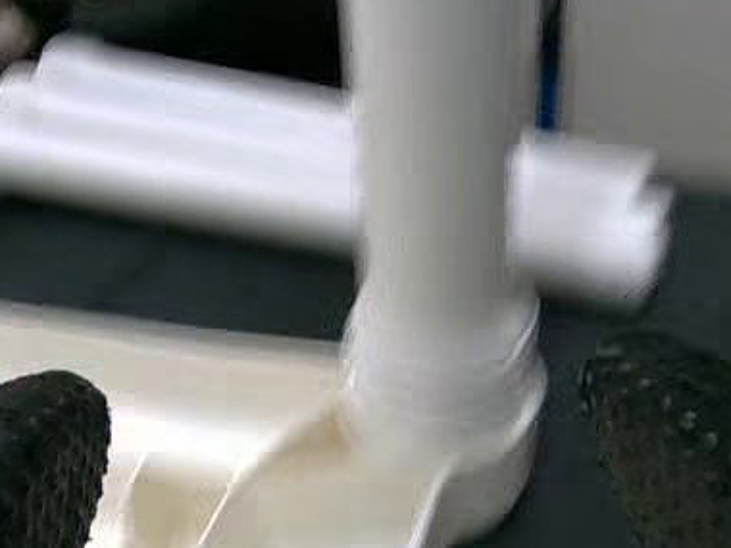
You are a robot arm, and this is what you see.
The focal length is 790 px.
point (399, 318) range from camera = 21.8 centimeters
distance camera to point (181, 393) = 26.0 centimeters
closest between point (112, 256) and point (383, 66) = point (383, 66)
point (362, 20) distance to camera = 18.7 centimeters
